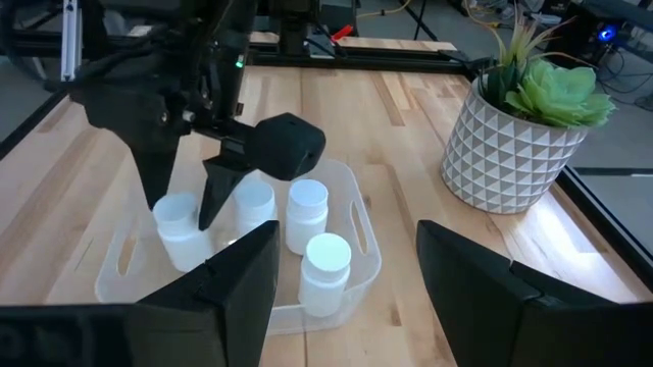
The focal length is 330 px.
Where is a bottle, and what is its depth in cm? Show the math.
Position in the image: (328, 259)
Edges: (301, 273), (348, 277)
Apparent size = sqrt((348 - 301)^2 + (277 - 273)^2) = 47 px
Real size ≈ 3.6 cm
Depth = focal length * real size / apparent size = 330 * 3.6 / 47 = 25.3 cm
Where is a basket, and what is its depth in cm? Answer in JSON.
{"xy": [126, 285], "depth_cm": 30.0}
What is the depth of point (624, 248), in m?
0.370
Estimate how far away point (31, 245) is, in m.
0.322
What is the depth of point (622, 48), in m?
2.951
